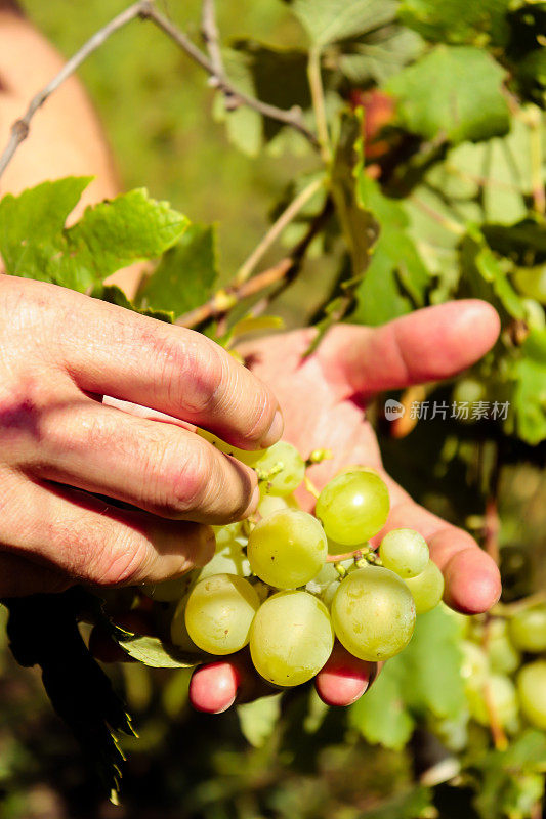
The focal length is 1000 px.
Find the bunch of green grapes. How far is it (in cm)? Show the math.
Pixel: (302, 583)
Endpoints: (169, 638), (419, 535)
Size in the image = sqrt((419 - 169)**2 + (638 - 535)**2) = 270 px
True size ~ 6.5 cm
Depth = focal length * true size / size in the image = 1000 * 6.5 / 270 = 24.1 cm
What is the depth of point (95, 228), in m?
0.251
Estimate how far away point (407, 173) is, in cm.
34.1
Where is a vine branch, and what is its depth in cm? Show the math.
Pixel: (257, 282)
Endpoints: (187, 327), (331, 208)
Size in the image = sqrt((331 - 187)**2 + (327 - 208)**2) = 187 px
True size ~ 6.0 cm
Depth = focal length * true size / size in the image = 1000 * 6.0 / 187 = 32.1 cm
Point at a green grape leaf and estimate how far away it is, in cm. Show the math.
Pixel: (349, 221)
Endpoints: (310, 352), (358, 111)
Size in the image = sqrt((358 - 310)**2 + (352 - 111)**2) = 246 px
True size ~ 7.3 cm
Depth = focal length * true size / size in the image = 1000 * 7.3 / 246 = 29.7 cm
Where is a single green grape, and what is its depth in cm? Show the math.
Pixel: (373, 613)
Endpoints: (368, 566), (379, 659)
Size in the image = sqrt((379 - 368)**2 + (659 - 566)**2) = 94 px
True size ~ 2.2 cm
Depth = focal length * true size / size in the image = 1000 * 2.2 / 94 = 23.4 cm
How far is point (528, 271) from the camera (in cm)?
31.8
